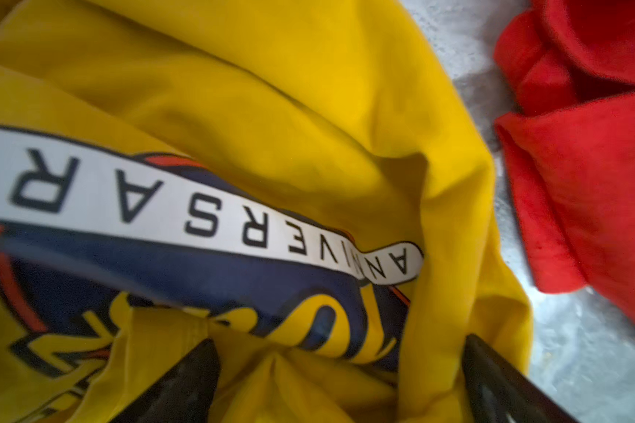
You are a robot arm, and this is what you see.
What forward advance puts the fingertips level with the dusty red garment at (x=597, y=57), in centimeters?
roughly 3.5 cm
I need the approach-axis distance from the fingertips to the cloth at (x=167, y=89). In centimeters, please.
roughly 3.4 cm
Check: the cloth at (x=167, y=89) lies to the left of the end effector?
yes
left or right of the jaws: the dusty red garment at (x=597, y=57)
right
